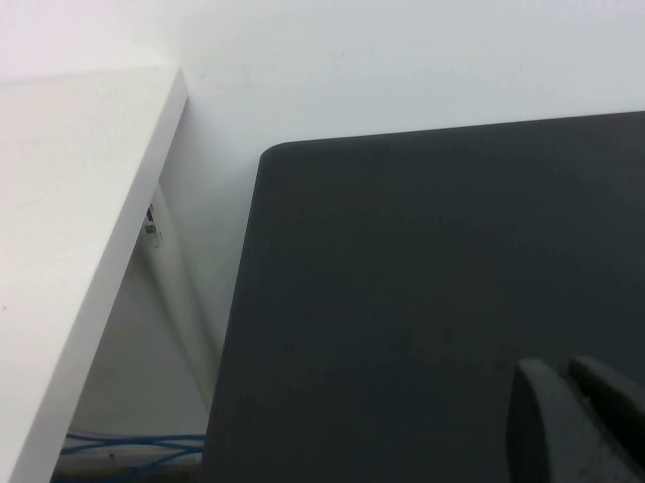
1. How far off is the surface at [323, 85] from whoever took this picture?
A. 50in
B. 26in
B
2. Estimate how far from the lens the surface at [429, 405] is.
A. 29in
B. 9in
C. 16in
C
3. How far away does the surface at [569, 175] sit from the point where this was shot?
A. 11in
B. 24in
B
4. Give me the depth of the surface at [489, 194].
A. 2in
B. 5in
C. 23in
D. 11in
C
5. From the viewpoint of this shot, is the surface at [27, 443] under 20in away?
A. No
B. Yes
B
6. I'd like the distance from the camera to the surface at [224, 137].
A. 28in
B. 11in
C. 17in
A
